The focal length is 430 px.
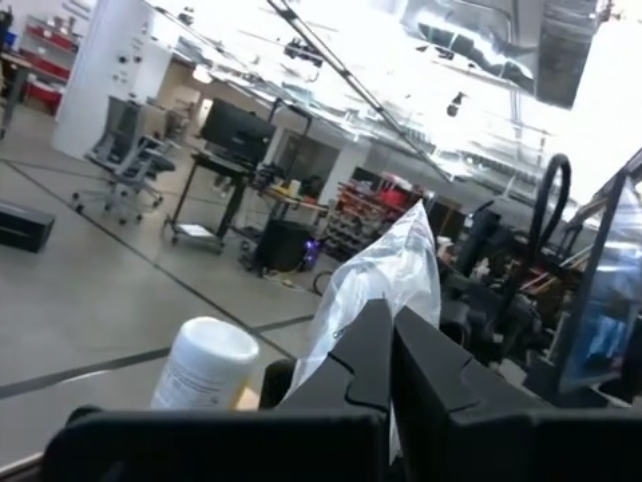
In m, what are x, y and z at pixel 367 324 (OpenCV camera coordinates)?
(0.010, 0.017, 0.090)

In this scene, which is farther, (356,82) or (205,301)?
(356,82)

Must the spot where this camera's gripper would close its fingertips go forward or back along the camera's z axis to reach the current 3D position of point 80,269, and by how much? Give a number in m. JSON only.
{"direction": "forward", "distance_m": 2.883}

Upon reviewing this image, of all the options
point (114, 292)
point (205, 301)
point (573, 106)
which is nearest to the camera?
point (114, 292)

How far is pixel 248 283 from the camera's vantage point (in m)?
4.125

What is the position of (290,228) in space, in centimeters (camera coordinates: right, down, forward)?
(-31.0, -13.2, 460.6)

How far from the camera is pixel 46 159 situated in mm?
4828

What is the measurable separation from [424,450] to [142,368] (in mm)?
2519

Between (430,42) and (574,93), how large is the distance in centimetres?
142.1

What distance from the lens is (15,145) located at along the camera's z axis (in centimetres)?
482.8

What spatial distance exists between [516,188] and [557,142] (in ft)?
2.116

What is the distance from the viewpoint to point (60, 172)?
4678 mm

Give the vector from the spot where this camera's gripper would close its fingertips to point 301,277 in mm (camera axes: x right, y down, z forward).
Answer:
(-231, 401, 4862)

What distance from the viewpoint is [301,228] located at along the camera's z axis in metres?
4.680

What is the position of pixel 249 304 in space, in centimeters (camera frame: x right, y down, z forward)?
(-59.4, 53.3, 367.0)

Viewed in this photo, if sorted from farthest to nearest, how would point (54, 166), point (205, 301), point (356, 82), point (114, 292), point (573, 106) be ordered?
1. point (356, 82)
2. point (54, 166)
3. point (573, 106)
4. point (205, 301)
5. point (114, 292)

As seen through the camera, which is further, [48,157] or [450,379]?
[48,157]

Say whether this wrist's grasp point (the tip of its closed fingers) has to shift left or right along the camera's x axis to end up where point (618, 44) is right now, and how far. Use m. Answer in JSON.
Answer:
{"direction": "right", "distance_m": 2.270}

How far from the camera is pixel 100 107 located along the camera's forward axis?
488.9 centimetres

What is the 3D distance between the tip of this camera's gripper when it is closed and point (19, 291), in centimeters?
291.0

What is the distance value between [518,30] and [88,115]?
4.419 meters

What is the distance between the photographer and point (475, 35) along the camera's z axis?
3876 mm

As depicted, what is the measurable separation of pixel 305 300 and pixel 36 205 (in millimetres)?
2428

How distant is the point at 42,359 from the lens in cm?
206.9

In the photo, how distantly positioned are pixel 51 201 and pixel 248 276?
5.868 ft

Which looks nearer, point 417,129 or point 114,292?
point 114,292

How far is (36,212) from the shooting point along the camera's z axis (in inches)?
116.97
